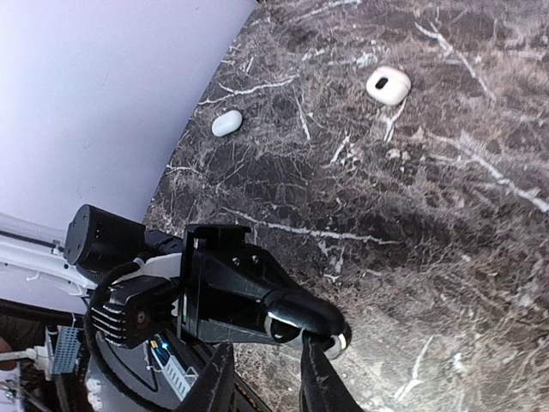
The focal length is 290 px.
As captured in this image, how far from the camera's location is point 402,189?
281mm

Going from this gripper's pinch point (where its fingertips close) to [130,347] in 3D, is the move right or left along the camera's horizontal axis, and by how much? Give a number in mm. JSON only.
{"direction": "left", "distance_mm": 77}

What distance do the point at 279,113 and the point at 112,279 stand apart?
362mm

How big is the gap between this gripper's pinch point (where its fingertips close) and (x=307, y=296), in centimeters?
7.0

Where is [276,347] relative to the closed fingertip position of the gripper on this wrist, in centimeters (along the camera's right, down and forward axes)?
(1.2, 11.4, 22.8)

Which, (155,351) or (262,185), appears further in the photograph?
(155,351)

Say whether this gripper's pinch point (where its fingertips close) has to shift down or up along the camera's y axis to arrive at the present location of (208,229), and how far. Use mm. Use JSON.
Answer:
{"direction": "up", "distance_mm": 35}

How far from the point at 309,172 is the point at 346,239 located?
105 mm

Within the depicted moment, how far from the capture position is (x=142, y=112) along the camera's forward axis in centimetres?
61.6

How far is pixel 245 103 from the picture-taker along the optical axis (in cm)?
51.2

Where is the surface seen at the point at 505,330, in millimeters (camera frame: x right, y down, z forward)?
(202, 104, 175)

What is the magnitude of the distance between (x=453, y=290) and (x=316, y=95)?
1.021ft

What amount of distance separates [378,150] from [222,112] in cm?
34.5

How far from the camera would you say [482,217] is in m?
0.218

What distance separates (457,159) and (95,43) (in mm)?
680

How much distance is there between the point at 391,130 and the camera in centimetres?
30.6

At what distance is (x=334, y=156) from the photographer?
0.351 metres

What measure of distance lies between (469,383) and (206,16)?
83.5 cm

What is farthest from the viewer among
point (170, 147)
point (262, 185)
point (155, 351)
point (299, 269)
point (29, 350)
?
point (29, 350)

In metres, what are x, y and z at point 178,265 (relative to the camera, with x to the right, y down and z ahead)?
(-0.067, 0.045, 0.217)

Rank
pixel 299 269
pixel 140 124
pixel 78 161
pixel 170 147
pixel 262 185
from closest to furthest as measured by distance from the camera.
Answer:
pixel 299 269 < pixel 262 185 < pixel 78 161 < pixel 140 124 < pixel 170 147

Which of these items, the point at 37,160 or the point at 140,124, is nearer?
the point at 37,160

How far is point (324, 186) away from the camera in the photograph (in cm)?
34.7

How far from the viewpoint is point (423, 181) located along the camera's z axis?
0.876 ft

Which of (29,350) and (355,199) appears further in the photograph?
(29,350)

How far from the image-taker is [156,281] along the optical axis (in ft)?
0.538

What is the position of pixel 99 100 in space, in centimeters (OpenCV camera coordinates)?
(-36.5, -23.1, 54.2)
